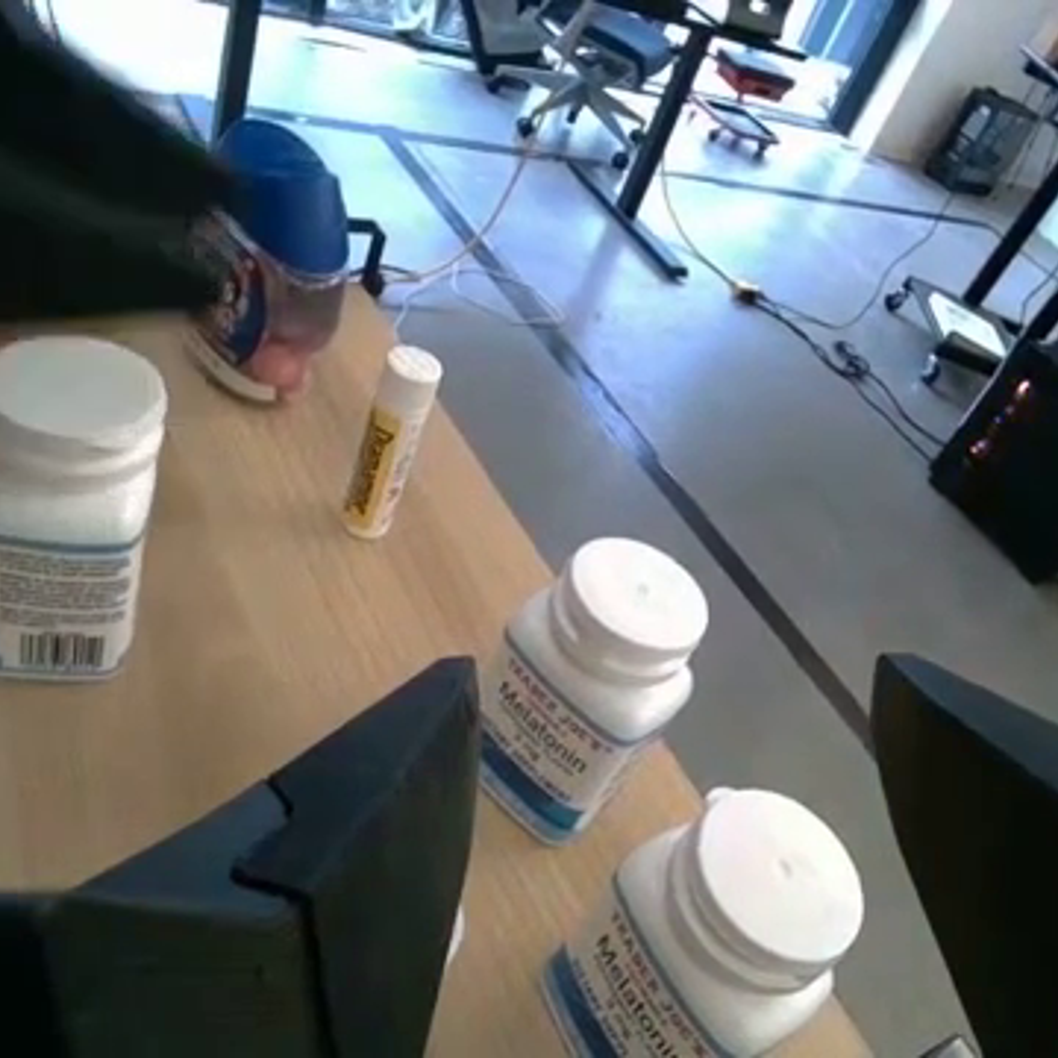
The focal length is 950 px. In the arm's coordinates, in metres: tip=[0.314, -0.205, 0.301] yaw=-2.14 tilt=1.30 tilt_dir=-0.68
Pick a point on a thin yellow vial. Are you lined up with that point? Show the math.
Thin yellow vial: pixel (389, 442)
Where the gripper would land if lowered straight down: below the picture
Offset right in the picture ≈ -0.043 m
Offset up in the picture ≈ 0.186 m
Picture right, in the arm's axes = (cos(yaw), sin(yaw)) = (cos(-2.14), sin(-2.14)) = (-0.539, -0.842)
Picture up, in the arm's axes = (-sin(yaw), cos(yaw)) = (0.842, -0.539)
Move = offset right * picture right + offset up * picture up = -0.043 * (-0.539, -0.842) + 0.186 * (0.842, -0.539) = (0.180, -0.064) m
Target = tip + move = (0.314, -0.205) + (0.180, -0.064) = (0.494, -0.269) m
Distance to move = sqrt(0.180^2 + (-0.064)^2) = 0.191 m
Lined up (within 0.02 m)? 0.191 >= 0.02, so no
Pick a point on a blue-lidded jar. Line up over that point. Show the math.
Blue-lidded jar: pixel (277, 218)
Where the gripper would land if lowered straight down: below the picture
Offset right in the picture ≈ -0.101 m
Offset up in the picture ≈ 0.244 m
Picture right, in the arm's axes = (cos(yaw), sin(yaw)) = (cos(-2.14), sin(-2.14)) = (-0.539, -0.842)
Picture up, in the arm's axes = (-sin(yaw), cos(yaw)) = (0.842, -0.539)
Move = offset right * picture right + offset up * picture up = -0.101 * (-0.539, -0.842) + 0.244 * (0.842, -0.539) = (0.260, -0.046) m
Target = tip + move = (0.314, -0.205) + (0.260, -0.046) = (0.574, -0.251) m
Distance to move = sqrt(0.260^2 + (-0.046)^2) = 0.264 m
Lined up already (within 0.02 m)? 0.264 >= 0.02, so no
